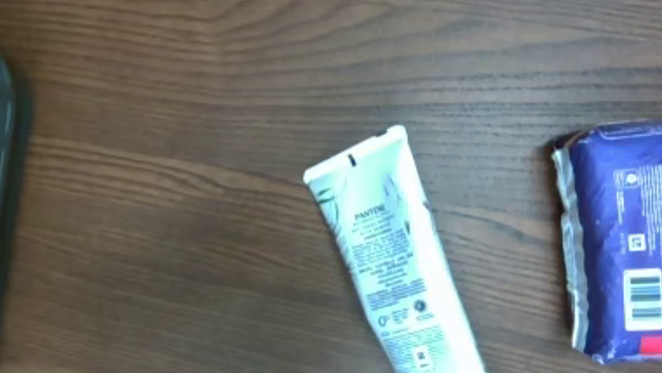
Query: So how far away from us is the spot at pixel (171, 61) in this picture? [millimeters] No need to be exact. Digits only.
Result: 385
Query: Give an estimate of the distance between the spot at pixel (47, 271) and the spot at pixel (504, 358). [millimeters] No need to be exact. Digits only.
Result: 319
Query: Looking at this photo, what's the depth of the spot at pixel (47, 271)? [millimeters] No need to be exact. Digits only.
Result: 385
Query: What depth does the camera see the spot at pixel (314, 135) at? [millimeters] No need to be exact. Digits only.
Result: 381
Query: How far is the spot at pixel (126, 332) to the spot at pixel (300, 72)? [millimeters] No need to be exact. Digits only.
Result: 217
